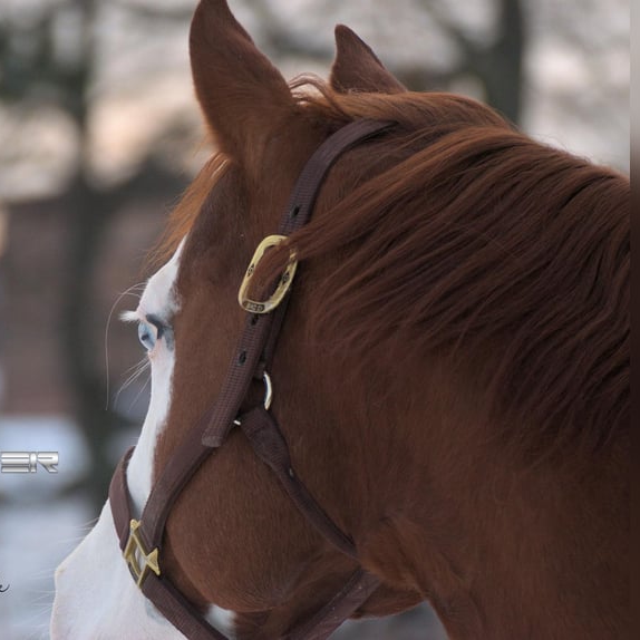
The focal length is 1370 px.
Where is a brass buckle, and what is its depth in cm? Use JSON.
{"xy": [280, 285], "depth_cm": 103.8}
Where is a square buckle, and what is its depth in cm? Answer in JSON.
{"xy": [139, 555], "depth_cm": 117.3}
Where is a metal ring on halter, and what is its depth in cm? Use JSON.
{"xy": [267, 395], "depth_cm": 104.9}
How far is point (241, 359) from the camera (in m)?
1.057
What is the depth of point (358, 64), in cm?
122.2
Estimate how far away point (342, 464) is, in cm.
103.2
